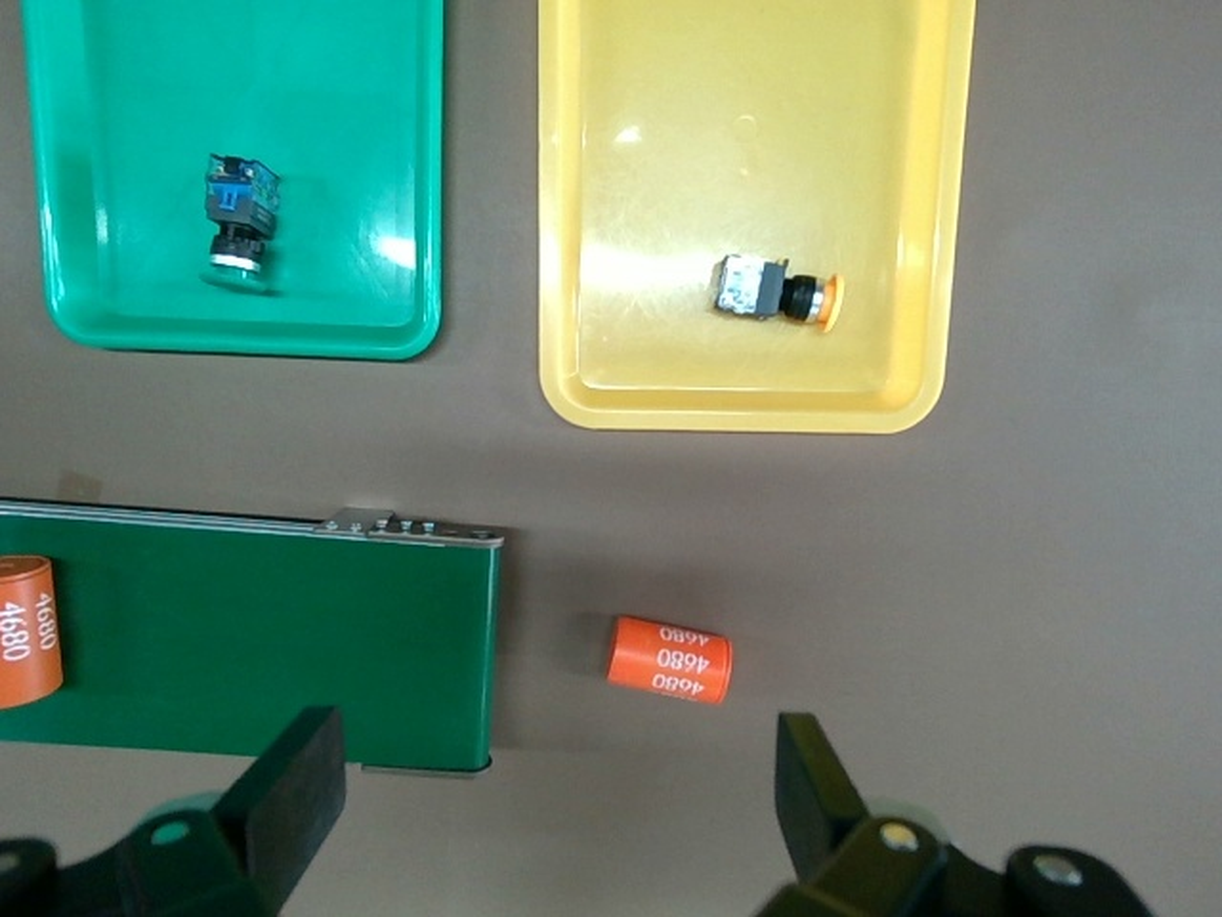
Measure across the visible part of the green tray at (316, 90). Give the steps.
True size ~ 25.3 cm
Edges: (39, 179), (440, 179)
Size in the image = 440 - 39 = 401 px
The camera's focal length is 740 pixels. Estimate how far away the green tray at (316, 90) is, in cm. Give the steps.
Distance = focal length * true size / size in the image = 740 * 25.3 / 401 = 46.7 cm
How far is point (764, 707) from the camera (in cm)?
54.4
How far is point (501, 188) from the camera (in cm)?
48.4
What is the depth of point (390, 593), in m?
0.458
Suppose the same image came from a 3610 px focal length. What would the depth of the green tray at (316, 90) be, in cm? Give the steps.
Distance = focal length * true size / size in the image = 3610 * 25.3 / 401 = 227.8 cm
